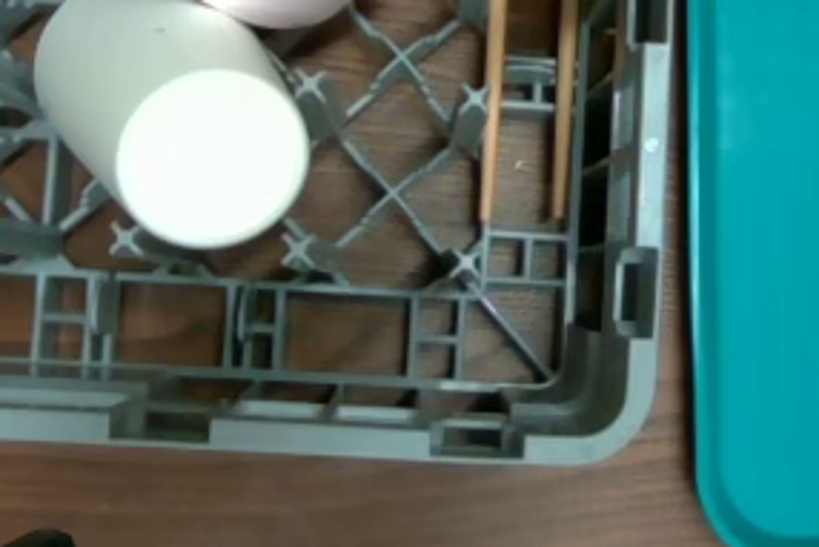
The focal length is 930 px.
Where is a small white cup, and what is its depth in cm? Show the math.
Position in the image: (161, 90)
Endpoints: (100, 178), (252, 35)
Apparent size = √((252 − 100)² + (178 − 35)²) = 209 px
Actual size ≈ 6.3 cm
Distance = focal length × actual size / apparent size = 930 × 6.3 / 209 = 28.0 cm
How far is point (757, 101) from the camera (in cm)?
40.9
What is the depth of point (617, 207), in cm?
32.5
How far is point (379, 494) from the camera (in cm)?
38.5
